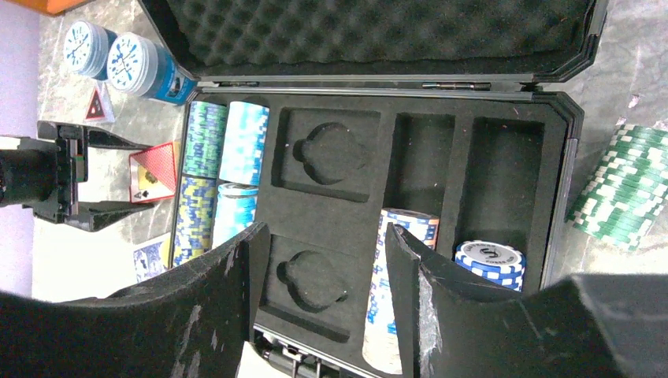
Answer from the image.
1. Compute the depth of the point at column 313, row 293 in camera coordinates. Use a full sentence.
The distance between the camera and the point at column 313, row 293 comes out to 29.3 centimeters.
2. By how much does the camera's distance to the point at column 79, row 105 exceed its distance to the point at column 150, row 242? Use a full sentence.
The offset in depth of the point at column 79, row 105 relative to the point at column 150, row 242 is 11.5 centimeters.
3. Quick one: the point at column 161, row 81 nearer the lens than the point at column 353, row 219? Reply YES or NO.
NO
4. Tell me the distance between the camera and the point at column 454, row 42. Use a full sentence.
The distance between the camera and the point at column 454, row 42 comes out to 21.9 centimeters.
5. If I'm looking through this camera, how far away is the point at column 439, row 34? Use a full sentence.
From the viewpoint of this photo, the point at column 439, row 34 is 22.0 centimeters away.
6. how far between the point at column 79, row 105 and the point at column 439, row 34
Use a full sentence.
The straight-line distance between the point at column 79, row 105 and the point at column 439, row 34 is 57.2 centimeters.
